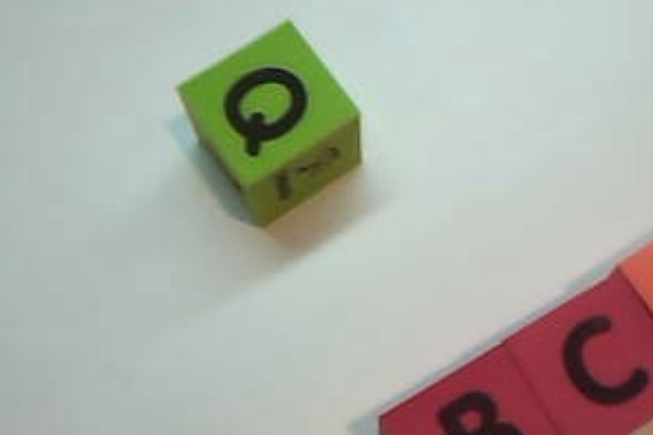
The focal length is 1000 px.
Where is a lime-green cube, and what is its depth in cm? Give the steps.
Pixel: (268, 109)
Edge pixels: (232, 55), (319, 186)
Apparent size = sqrt((319 - 232)^2 + (186 - 55)^2) = 157 px
Physical size: about 6.2 cm
Depth = focal length * physical size / apparent size = 1000 * 6.2 / 157 = 39.5 cm
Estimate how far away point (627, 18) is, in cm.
45.6
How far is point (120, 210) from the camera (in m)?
0.415
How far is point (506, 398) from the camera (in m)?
0.346
